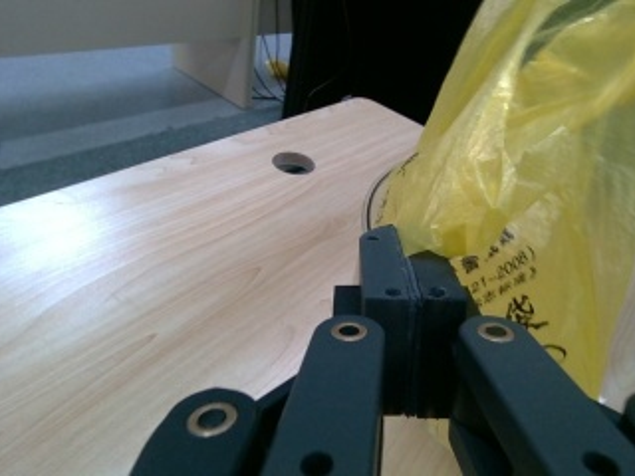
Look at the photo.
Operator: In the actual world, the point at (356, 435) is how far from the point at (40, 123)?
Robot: 198cm
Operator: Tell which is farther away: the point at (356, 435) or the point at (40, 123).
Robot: the point at (40, 123)
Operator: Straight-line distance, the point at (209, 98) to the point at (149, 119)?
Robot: 36cm
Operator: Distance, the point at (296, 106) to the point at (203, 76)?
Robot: 74cm
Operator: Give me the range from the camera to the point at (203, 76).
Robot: 220cm
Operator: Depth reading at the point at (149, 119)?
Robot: 184cm
